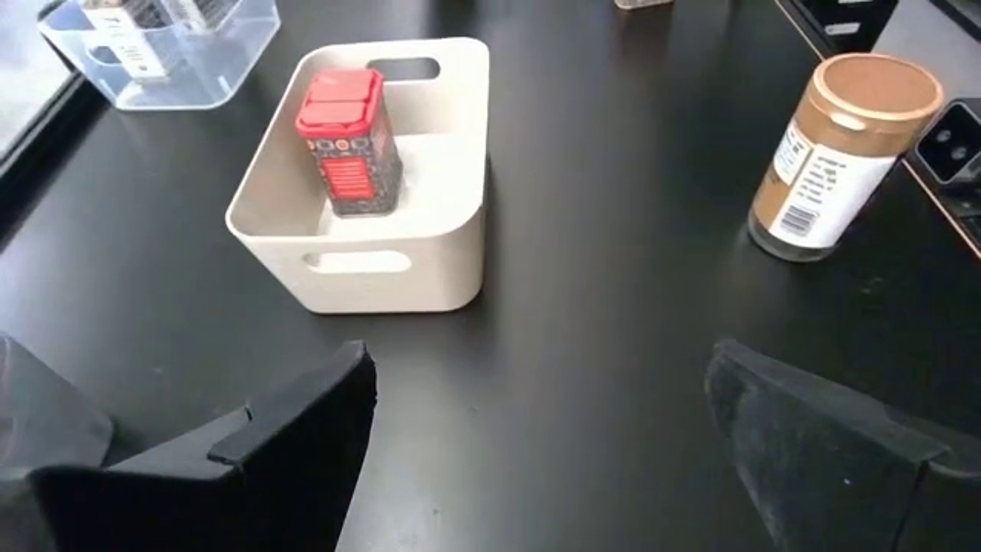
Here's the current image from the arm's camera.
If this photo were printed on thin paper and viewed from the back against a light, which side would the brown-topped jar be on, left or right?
Left
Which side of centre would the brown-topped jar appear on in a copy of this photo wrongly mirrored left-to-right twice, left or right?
Right
